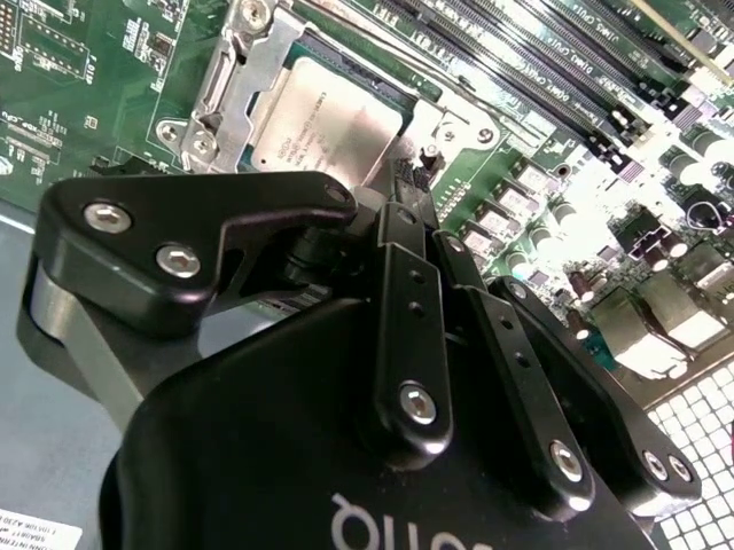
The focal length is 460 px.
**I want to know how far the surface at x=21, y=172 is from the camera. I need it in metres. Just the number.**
0.173

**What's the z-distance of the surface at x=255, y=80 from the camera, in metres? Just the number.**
0.142

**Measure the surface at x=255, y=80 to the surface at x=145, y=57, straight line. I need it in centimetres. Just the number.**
3.8

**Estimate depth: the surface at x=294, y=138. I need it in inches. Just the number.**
6.0

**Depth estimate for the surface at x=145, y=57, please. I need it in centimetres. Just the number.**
14.6

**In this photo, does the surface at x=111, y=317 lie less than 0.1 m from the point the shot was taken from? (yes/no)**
yes

